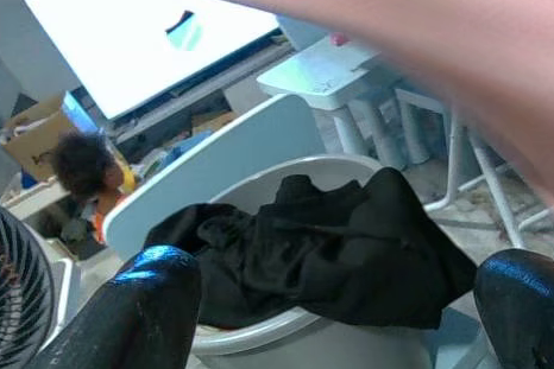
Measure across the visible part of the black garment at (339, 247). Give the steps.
Actual size ≈ 30.6 cm
Edge pixels: (184, 249), (455, 247)
Size in pixels = sqrt((455 - 184)^2 + (249 - 247)^2) = 271 px
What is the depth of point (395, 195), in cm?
51.2
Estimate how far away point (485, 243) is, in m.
1.270
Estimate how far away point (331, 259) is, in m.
0.413
